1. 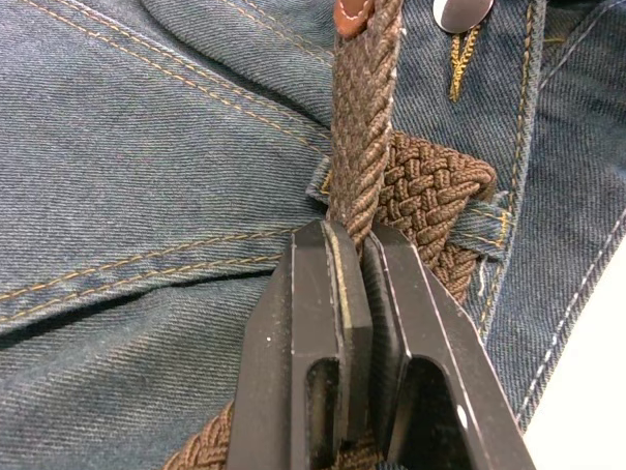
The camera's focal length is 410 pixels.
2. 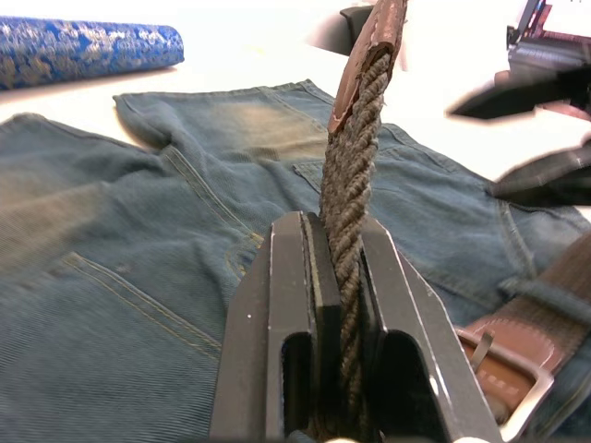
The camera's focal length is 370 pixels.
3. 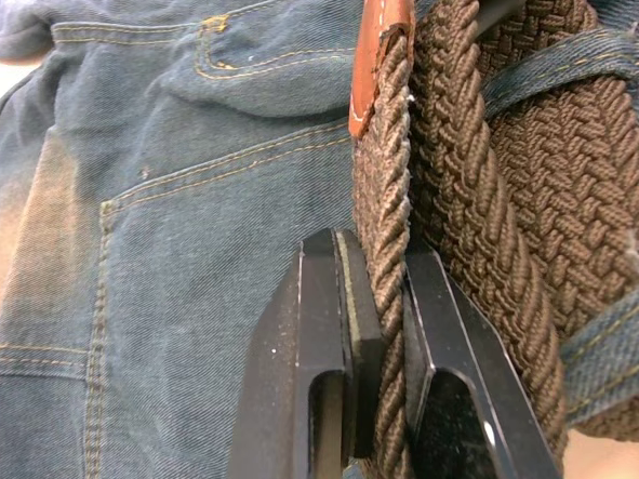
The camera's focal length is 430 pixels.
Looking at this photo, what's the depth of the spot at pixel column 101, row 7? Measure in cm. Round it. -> The distance from the camera to the spot at pixel column 101, row 7 is 25 cm.
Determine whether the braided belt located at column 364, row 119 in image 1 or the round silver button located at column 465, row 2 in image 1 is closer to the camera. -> Between the braided belt located at column 364, row 119 in image 1 and the round silver button located at column 465, row 2 in image 1, the one closer to the camera is the braided belt.
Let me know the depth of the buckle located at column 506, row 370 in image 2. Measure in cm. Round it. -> The depth at the buckle located at column 506, row 370 in image 2 is 14 cm.
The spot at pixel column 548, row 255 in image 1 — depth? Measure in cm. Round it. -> Seen from the camera, the spot at pixel column 548, row 255 in image 1 lies at a depth of 10 cm.
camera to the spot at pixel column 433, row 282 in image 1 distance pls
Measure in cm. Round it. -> Looking through the camera, the spot at pixel column 433, row 282 in image 1 is about 7 cm away.
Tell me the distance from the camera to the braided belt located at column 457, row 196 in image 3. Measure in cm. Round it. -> In camera coordinates, the braided belt located at column 457, row 196 in image 3 has a depth of 8 cm.
